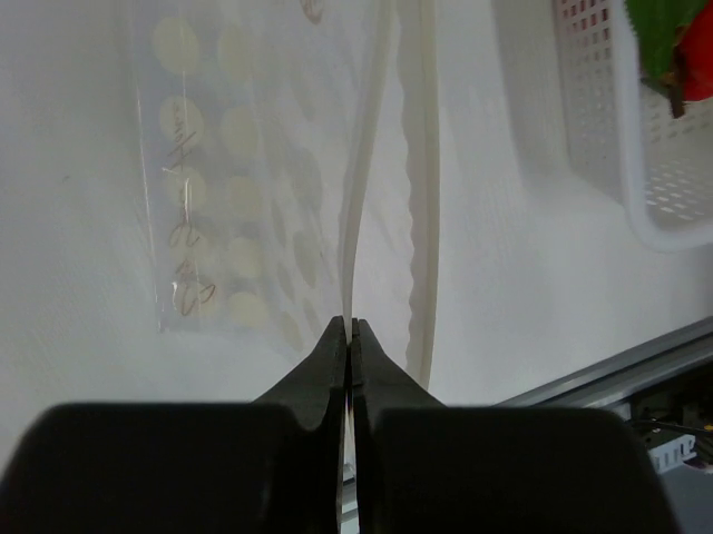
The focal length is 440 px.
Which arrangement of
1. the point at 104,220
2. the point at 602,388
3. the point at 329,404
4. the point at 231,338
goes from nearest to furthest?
the point at 329,404 < the point at 104,220 < the point at 231,338 < the point at 602,388

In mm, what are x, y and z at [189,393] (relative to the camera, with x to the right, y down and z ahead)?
(-133, 97, 343)

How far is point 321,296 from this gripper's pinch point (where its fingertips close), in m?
0.186

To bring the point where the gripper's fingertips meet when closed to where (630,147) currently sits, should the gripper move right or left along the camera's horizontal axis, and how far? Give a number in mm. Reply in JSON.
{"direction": "right", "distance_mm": 156}

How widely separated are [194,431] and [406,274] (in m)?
0.322

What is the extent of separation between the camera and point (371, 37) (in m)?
0.293

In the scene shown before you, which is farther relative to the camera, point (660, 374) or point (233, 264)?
point (660, 374)

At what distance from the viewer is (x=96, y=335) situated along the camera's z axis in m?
0.315

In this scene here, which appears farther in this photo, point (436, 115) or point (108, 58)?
point (436, 115)

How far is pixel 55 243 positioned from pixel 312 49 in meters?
0.218

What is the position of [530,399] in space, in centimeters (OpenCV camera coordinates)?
(16.5, 12.4, 41.4)

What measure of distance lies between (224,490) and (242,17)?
0.313 metres

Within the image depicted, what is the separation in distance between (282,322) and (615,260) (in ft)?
0.982

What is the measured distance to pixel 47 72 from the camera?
0.869ft

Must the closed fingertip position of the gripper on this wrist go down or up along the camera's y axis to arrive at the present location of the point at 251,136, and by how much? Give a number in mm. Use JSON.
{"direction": "up", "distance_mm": 112}

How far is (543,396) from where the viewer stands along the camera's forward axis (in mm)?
416

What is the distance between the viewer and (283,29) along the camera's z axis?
28.3 centimetres

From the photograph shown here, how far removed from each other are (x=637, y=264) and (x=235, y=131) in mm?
365

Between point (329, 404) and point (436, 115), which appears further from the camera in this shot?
point (436, 115)

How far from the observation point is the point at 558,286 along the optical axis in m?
0.383

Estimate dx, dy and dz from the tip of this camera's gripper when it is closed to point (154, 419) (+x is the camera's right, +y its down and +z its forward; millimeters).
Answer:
(-14, -8, -116)

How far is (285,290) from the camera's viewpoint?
0.331m

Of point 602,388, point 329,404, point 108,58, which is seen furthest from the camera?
point 602,388

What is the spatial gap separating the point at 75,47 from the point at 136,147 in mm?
65

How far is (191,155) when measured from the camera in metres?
0.295

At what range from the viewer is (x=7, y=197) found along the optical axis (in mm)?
279

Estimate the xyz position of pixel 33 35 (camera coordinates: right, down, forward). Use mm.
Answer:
(-195, -142, 258)
